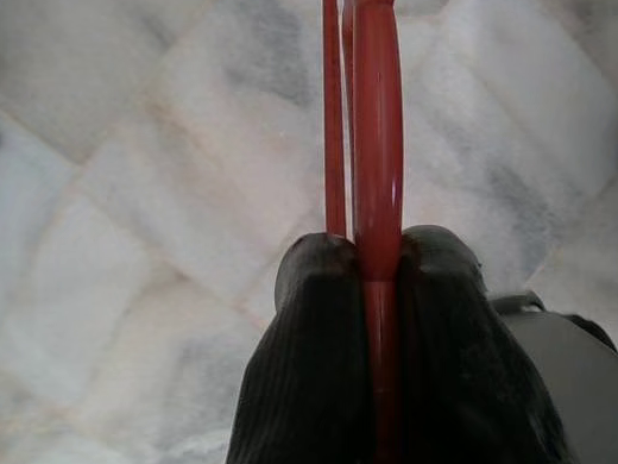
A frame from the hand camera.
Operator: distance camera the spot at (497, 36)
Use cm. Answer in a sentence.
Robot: From the viewpoint of this photo, the spot at (497, 36) is 58.7 cm away.
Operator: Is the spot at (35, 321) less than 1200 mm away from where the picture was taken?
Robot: Yes
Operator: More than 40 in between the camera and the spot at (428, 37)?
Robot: No
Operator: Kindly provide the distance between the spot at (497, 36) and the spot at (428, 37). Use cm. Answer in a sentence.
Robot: The actual distance between the spot at (497, 36) and the spot at (428, 37) is close to 8.7 cm.
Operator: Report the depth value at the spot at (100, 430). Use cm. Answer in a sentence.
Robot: From the lens, the spot at (100, 430) is about 66.9 cm away.
